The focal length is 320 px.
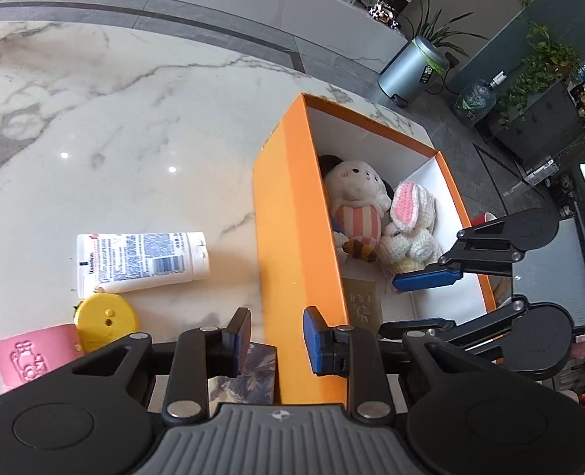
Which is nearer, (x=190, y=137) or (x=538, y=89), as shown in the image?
(x=190, y=137)

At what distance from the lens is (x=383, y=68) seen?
1773mm

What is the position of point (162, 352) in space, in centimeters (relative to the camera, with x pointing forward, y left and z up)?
(9.2, 4.1, -3.7)

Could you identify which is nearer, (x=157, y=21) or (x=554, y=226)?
(x=554, y=226)

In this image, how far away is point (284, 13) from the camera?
1384mm

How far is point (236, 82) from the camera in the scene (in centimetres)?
43.0

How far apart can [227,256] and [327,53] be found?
1.672m

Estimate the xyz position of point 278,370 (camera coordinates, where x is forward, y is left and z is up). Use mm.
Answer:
(254, 11, -111)

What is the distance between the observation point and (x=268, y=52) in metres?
1.303

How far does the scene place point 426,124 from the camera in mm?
1790

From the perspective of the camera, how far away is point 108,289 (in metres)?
0.223

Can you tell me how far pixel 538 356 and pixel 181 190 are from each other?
34.2 centimetres

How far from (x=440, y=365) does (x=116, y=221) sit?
275mm

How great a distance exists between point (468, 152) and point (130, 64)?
7.321ft

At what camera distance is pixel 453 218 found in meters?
0.356

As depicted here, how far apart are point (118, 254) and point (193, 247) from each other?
6.4 cm

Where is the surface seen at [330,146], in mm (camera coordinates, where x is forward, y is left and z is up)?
(349, -43, 101)

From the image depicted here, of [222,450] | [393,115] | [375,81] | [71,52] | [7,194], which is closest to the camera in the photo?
[222,450]

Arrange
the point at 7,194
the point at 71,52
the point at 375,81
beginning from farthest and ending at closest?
the point at 375,81, the point at 71,52, the point at 7,194

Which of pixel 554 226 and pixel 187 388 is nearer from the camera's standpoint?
pixel 187 388

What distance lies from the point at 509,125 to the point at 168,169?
2.877 m

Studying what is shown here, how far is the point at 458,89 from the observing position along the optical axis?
7.272 ft

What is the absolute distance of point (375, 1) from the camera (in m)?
1.472
